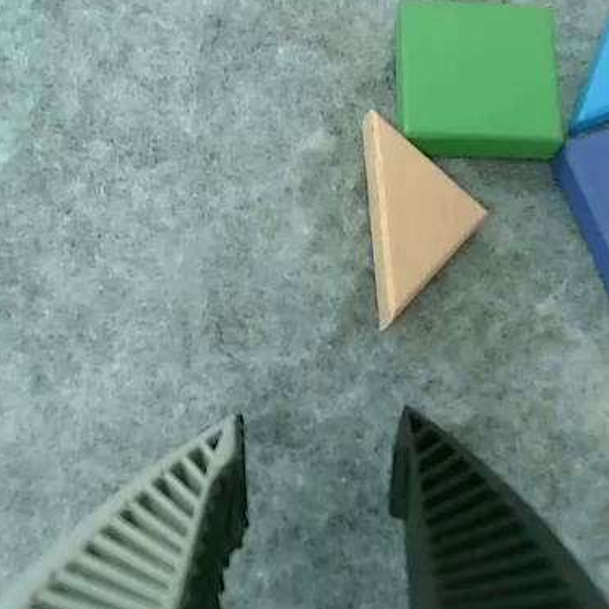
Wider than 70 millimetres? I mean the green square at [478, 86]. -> Nope
